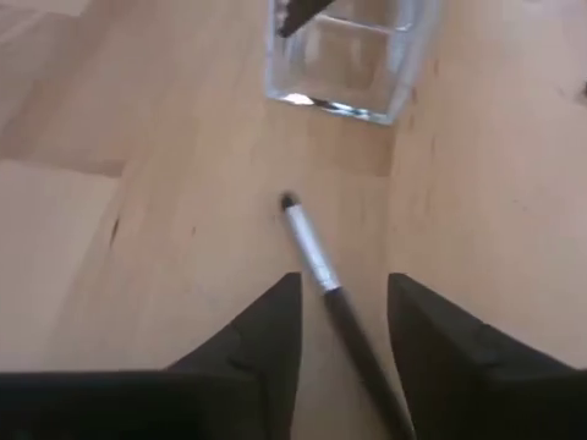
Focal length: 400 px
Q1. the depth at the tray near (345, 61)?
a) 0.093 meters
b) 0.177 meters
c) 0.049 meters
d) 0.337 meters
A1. b)

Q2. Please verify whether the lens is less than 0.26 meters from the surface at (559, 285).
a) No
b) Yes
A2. b)

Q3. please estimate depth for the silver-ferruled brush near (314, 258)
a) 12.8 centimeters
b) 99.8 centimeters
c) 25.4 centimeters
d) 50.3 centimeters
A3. a)

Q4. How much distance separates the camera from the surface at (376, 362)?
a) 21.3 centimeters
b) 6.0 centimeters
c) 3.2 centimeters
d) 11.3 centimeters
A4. d)

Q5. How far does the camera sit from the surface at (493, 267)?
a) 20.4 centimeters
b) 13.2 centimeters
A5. b)

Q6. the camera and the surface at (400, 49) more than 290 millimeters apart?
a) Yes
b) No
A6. b)

